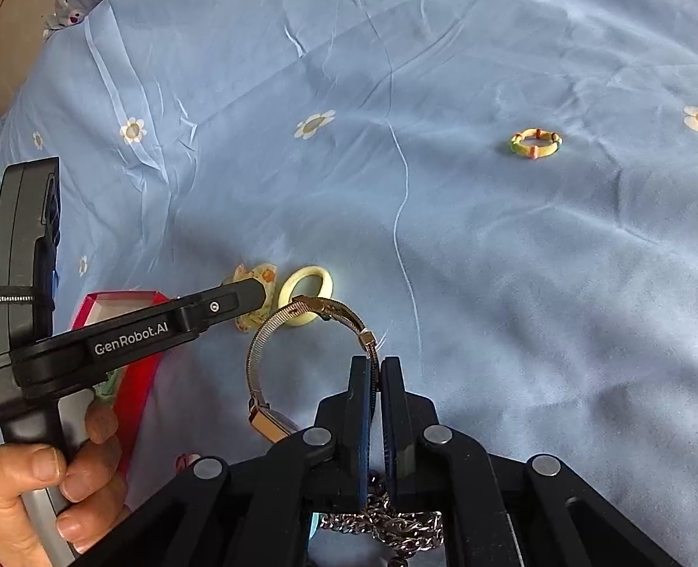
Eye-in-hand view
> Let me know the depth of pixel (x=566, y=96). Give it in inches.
Roughly 7.1 inches from the viewpoint.
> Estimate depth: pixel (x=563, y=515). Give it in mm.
Around 48 millimeters.
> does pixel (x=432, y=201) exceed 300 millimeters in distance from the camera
no
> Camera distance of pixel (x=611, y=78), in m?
Roughly 0.169 meters from the viewpoint.
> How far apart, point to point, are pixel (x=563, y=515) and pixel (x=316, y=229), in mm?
193 millimeters
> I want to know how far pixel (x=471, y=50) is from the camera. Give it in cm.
Somewhere near 25.0 centimeters.
